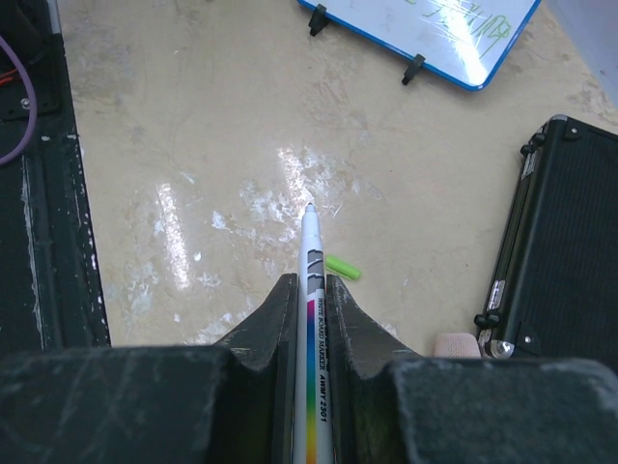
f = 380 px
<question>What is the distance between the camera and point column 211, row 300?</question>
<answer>About 41.4 cm.</answer>
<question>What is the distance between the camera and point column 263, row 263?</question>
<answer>About 42.9 cm.</answer>
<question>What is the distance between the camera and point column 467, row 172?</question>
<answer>About 47.8 cm.</answer>
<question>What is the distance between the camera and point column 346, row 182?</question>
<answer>About 46.5 cm.</answer>
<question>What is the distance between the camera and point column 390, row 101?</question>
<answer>About 50.6 cm.</answer>
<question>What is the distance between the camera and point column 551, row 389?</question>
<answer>About 3.2 cm.</answer>
